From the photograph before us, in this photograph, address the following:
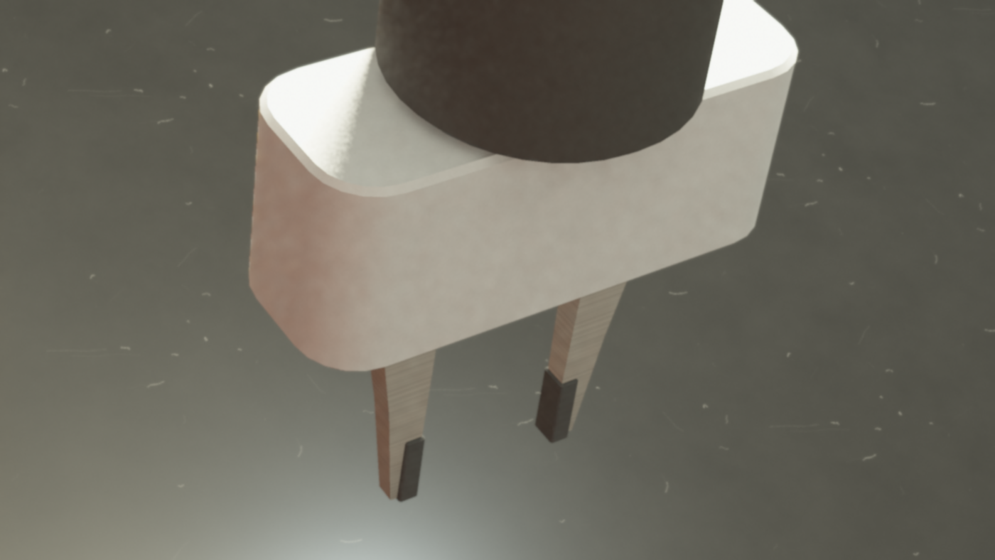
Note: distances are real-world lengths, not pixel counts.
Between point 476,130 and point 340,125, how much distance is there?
0.098 feet

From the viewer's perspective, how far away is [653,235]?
535 millimetres

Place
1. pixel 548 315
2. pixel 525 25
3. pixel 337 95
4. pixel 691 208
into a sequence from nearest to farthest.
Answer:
pixel 525 25, pixel 337 95, pixel 691 208, pixel 548 315

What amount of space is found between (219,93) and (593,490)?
0.46 m

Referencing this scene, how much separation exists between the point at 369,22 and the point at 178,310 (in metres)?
0.38

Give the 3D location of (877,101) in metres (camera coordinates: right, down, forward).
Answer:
(0.338, -0.158, 2.050)

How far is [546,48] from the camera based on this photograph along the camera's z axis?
46.5 cm

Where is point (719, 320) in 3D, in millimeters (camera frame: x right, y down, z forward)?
(175, 32, 1812)

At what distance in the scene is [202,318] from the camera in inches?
66.24

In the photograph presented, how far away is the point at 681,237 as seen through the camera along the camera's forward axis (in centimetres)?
54.2

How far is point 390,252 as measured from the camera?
0.49 meters

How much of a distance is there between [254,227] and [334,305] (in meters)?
0.03

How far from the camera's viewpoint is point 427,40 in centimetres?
47.7

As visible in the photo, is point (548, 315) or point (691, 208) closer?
point (691, 208)

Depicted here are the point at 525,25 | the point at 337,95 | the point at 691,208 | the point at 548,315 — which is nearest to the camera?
the point at 525,25

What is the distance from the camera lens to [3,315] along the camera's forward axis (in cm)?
163.9

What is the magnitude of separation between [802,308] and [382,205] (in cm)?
139.6

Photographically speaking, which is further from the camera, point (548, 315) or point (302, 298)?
point (548, 315)

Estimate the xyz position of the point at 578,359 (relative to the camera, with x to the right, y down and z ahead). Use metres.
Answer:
(0.021, 0.020, 0.586)

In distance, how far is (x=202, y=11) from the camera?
1912mm

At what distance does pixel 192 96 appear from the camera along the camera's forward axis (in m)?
1.84

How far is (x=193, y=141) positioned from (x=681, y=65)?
135.3cm
